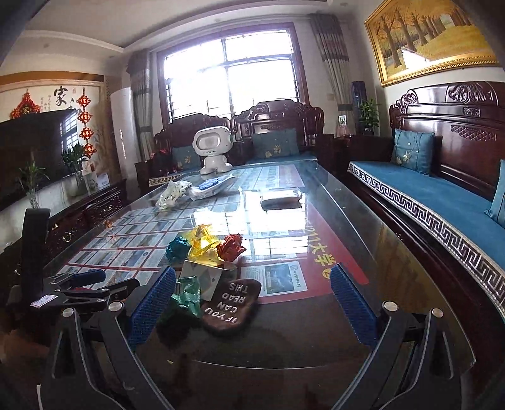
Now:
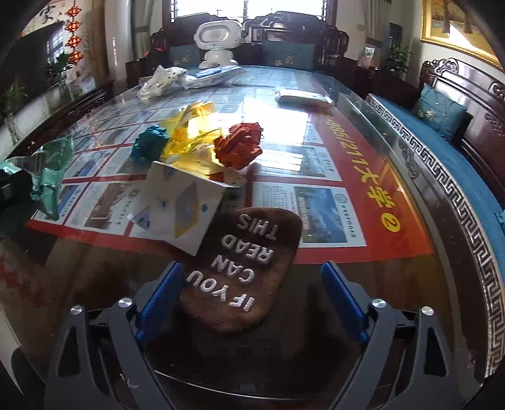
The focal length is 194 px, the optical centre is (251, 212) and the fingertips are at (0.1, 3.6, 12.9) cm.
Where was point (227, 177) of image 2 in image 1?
[225, 266]
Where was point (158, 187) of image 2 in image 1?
[189, 272]
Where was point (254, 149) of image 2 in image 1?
[239, 249]
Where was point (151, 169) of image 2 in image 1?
[184, 264]
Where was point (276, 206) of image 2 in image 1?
[253, 278]
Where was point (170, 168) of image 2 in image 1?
[194, 263]
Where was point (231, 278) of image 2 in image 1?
[226, 311]
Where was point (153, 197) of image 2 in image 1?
[187, 277]
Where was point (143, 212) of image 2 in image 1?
[182, 284]
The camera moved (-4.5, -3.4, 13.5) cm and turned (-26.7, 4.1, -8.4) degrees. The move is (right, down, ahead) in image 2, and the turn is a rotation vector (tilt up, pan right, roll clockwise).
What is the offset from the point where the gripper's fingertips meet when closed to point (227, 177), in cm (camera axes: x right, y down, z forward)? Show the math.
Match in image 1: (225, 266)
Lens distortion: too large to triangulate
Depth ≈ 17.1 cm
Right of the camera = (x − centre x) × depth ÷ focal length = (227 − 251) × 17.1 ÷ 194 = -2.1 cm
Down from the camera = (y − centre y) × depth ÷ focal length = (177 − 212) × 17.1 ÷ 194 = -3.1 cm
Offset = (right, down, depth) − fingertips = (-2.1, -3.1, 17.1) − (0.1, 3.6, 12.9) = (-2.2, -6.7, 4.2) cm
Between the fingers? no
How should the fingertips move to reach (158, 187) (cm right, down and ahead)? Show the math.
Match in image 1: (189, 272)
Lens distortion: too large to triangulate
Depth ≈ 13.6 cm
Right of the camera ≈ -7.2 cm
Down from the camera ≈ -1.9 cm
Offset = (right, down, depth) − fingertips = (-7.2, -1.9, 13.6) − (0.1, 3.6, 12.9) = (-7.3, -5.5, 0.7) cm
Between the fingers? no
